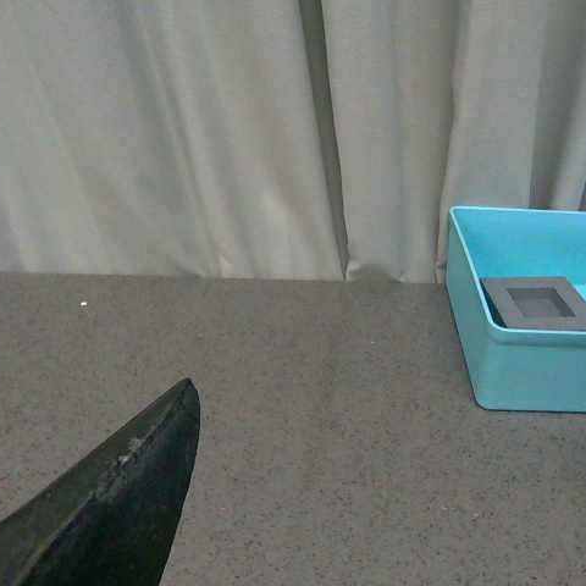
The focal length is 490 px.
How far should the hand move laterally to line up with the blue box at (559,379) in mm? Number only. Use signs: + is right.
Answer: +173
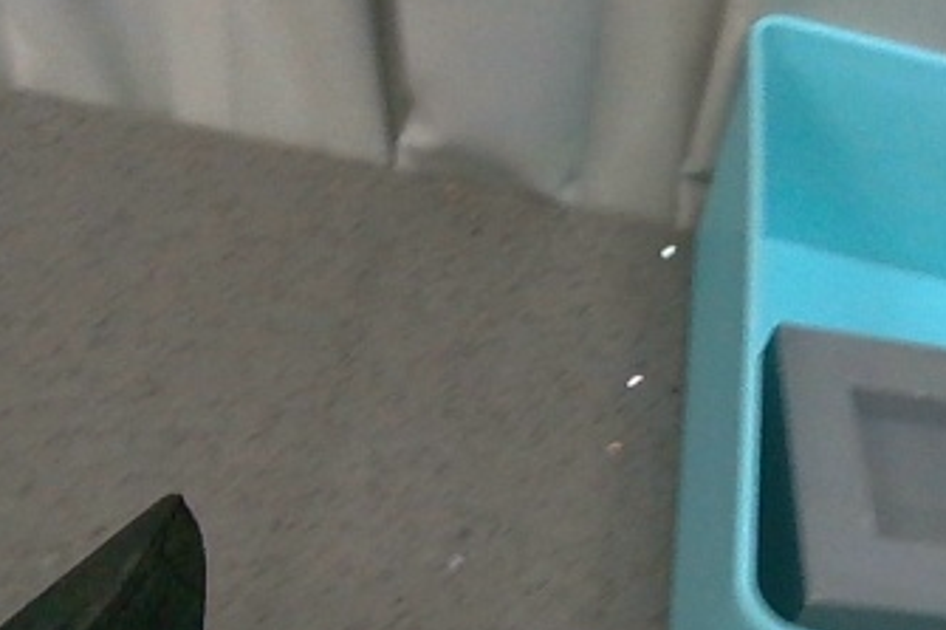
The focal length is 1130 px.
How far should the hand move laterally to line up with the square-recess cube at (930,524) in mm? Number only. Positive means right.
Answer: +93
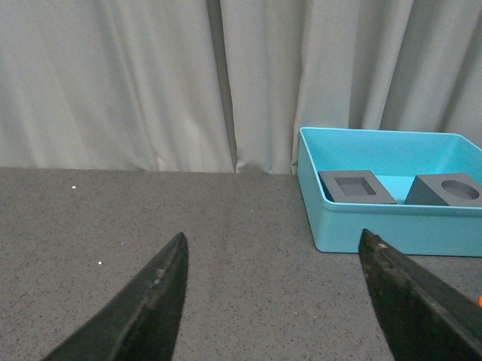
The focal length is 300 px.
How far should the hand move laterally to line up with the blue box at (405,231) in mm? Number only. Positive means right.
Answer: +223
